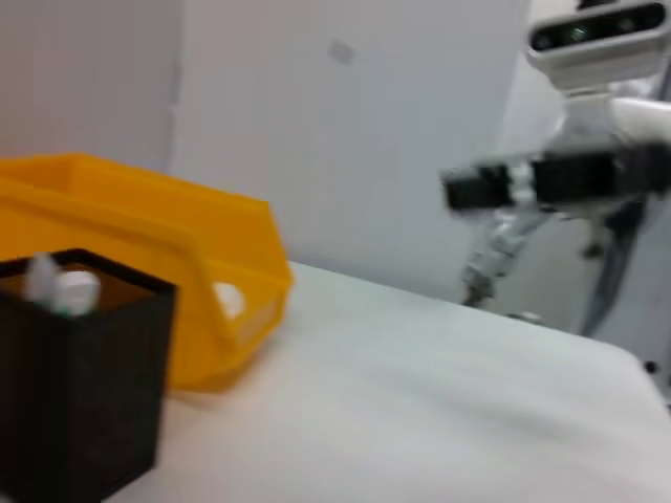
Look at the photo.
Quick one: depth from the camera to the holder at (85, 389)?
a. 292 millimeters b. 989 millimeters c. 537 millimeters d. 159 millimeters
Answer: a
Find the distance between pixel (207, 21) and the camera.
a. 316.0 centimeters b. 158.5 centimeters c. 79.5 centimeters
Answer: c
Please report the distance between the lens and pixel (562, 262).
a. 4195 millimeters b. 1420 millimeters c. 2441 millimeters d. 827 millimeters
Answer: c
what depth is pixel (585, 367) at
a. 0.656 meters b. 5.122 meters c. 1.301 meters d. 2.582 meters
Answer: a
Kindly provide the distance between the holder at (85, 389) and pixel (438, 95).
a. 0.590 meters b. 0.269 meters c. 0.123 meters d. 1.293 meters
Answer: a
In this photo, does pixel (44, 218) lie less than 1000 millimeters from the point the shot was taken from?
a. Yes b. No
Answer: a
